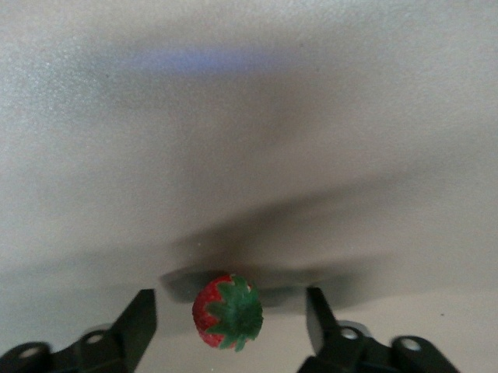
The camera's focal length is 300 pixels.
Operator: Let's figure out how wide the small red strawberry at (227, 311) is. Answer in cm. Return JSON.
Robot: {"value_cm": 3.1}
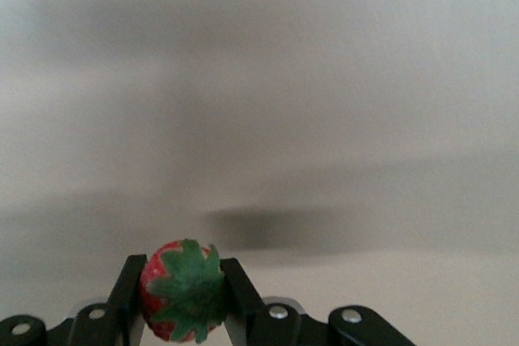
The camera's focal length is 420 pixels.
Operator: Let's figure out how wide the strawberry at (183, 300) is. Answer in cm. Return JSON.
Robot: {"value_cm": 2.8}
